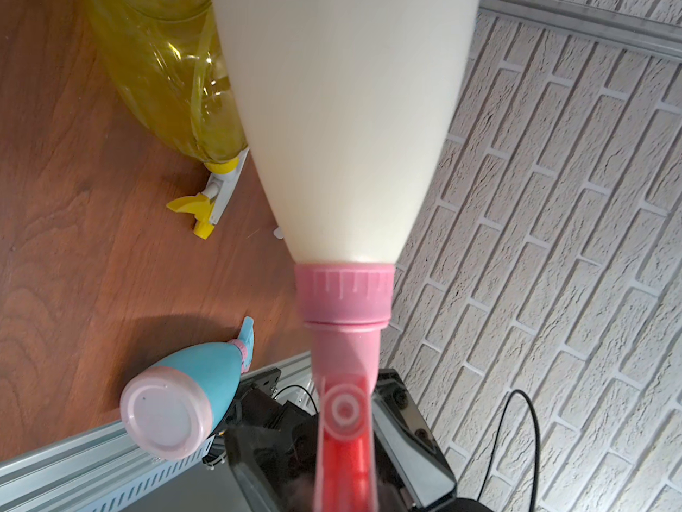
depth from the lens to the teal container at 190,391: 32 centimeters
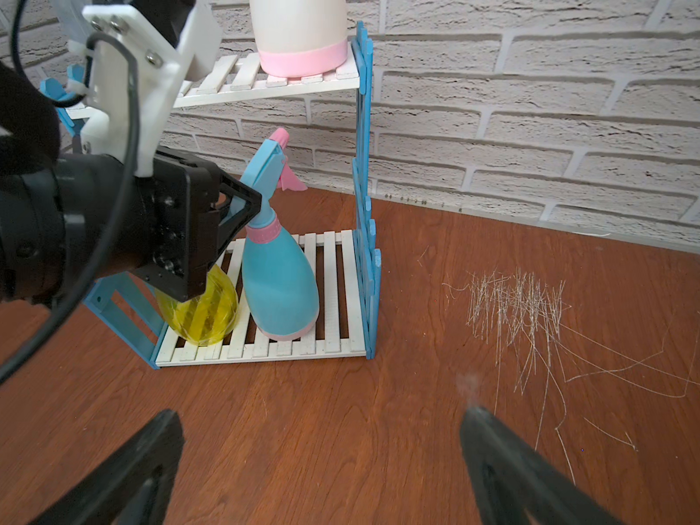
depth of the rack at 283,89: 27 centimeters
